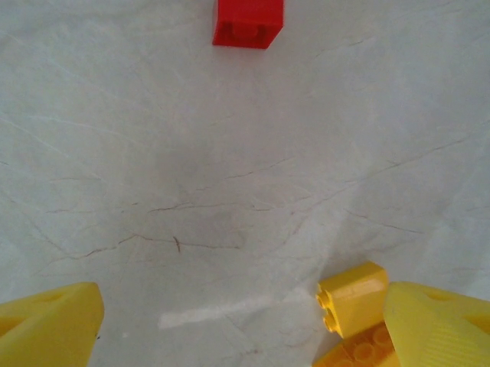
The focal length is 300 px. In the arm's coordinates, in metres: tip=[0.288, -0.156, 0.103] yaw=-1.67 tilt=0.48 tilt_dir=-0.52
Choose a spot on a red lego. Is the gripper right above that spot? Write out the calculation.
Red lego: pixel (246, 23)
Spot straight below the gripper: (212, 241)
Gap right in the picture: about 0.012 m
Gap up in the picture: about 0.110 m
Picture right, in the arm's axes = (cos(yaw), sin(yaw)) = (cos(-1.67), sin(-1.67)) = (-0.099, -0.995)
Picture up, in the arm's axes = (-sin(yaw), cos(yaw)) = (0.995, -0.099)
Move = gap right * picture right + gap up * picture up = 0.012 * (-0.099, -0.995) + 0.110 * (0.995, -0.099) = (0.108, -0.023) m
New position = tip + move = (0.288, -0.156) + (0.108, -0.023) = (0.396, -0.179) m
Distance to move = sqrt(0.108^2 + (-0.023)^2) = 0.110 m
Lined up (within 0.02 m)? 0.110 >= 0.02, so no
